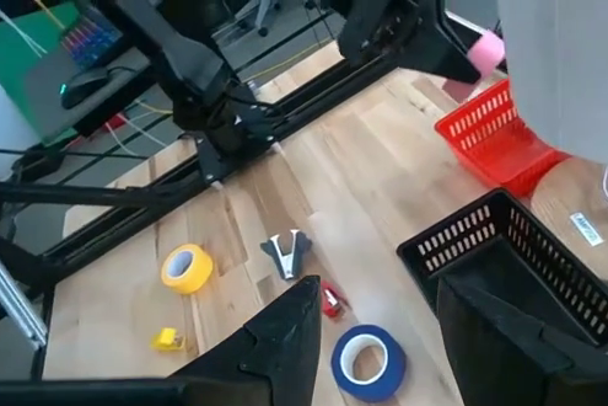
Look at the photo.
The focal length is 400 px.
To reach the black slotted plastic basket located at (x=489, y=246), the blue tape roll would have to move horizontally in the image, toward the right.
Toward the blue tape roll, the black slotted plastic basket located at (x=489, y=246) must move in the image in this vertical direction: down.
